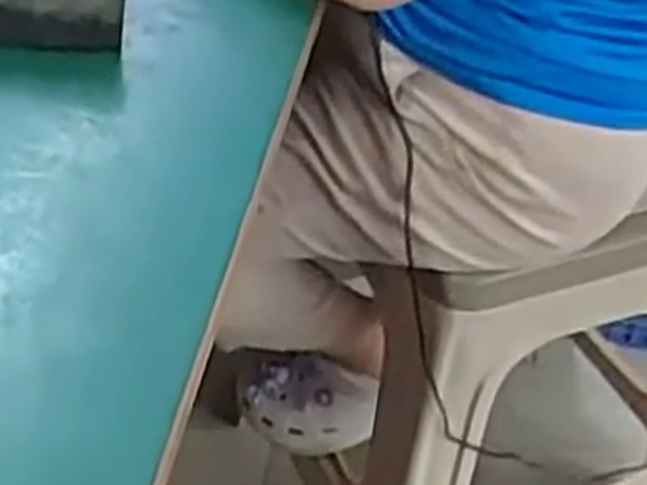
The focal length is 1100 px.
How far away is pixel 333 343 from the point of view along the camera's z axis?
3.447 ft

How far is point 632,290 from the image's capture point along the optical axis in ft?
3.263

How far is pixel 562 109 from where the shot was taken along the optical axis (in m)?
0.830

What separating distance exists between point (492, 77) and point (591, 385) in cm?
69.9

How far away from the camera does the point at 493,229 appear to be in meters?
0.856

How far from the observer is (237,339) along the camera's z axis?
39.28 inches

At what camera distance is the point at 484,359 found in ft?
3.102

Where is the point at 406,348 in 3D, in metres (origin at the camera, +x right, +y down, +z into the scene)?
(0.080, 0.103, 1.113)

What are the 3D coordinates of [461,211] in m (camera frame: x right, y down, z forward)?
(0.103, -0.024, 0.851)

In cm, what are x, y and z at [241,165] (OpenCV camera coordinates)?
(-4.4, -4.2, 59.4)

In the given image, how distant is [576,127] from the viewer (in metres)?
0.837

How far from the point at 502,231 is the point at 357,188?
11.3cm

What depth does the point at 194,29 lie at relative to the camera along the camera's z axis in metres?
0.680

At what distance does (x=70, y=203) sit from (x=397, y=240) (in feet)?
1.307

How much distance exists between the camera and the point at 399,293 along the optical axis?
107.1 centimetres

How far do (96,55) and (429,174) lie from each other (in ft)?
0.970

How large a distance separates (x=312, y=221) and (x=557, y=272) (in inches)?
8.12
